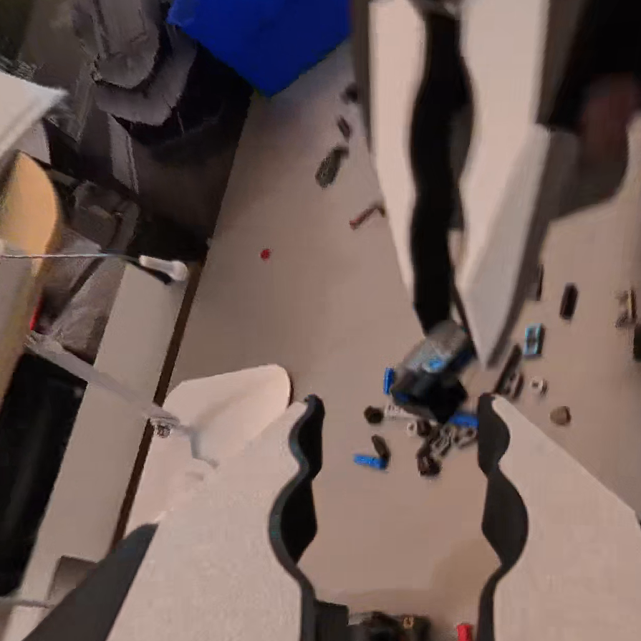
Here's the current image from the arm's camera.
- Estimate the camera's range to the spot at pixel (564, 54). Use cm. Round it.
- 14 centimeters, roughly.
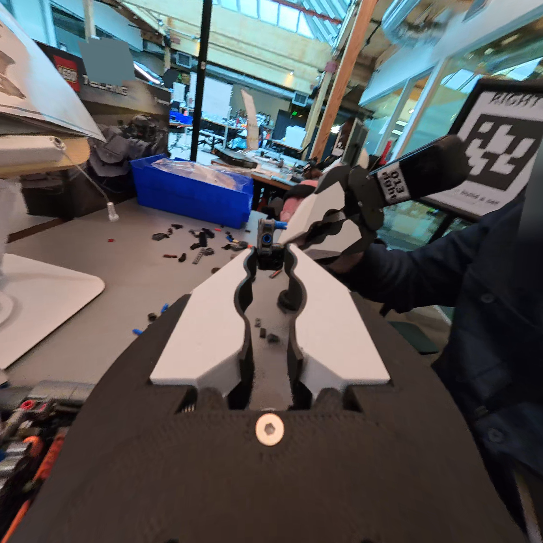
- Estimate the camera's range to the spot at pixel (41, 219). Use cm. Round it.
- 42 centimeters, roughly.
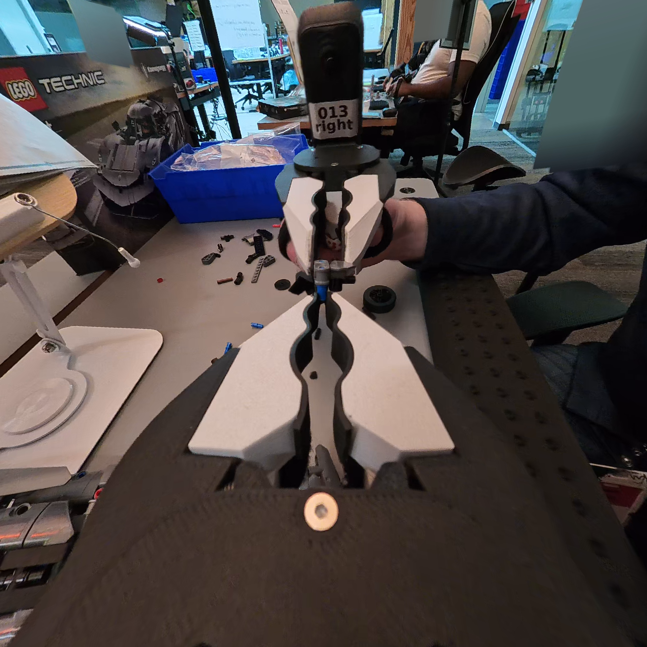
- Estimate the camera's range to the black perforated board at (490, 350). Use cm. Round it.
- 28 centimeters, roughly.
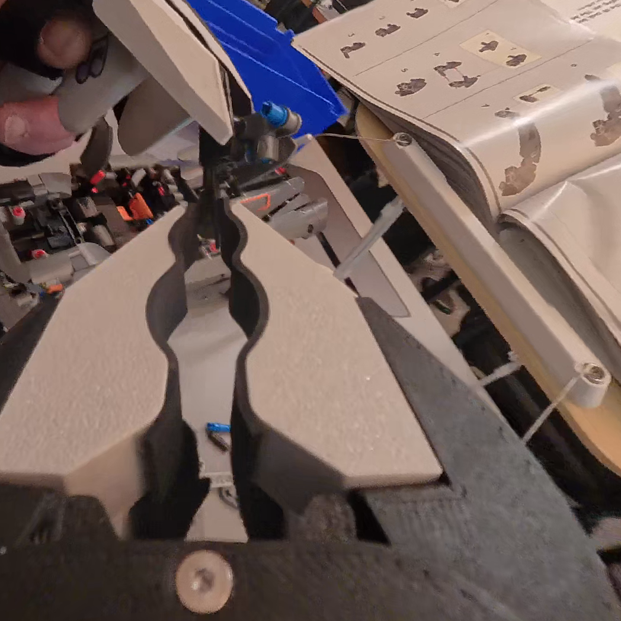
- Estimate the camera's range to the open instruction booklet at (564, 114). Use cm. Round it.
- 36 centimeters, roughly.
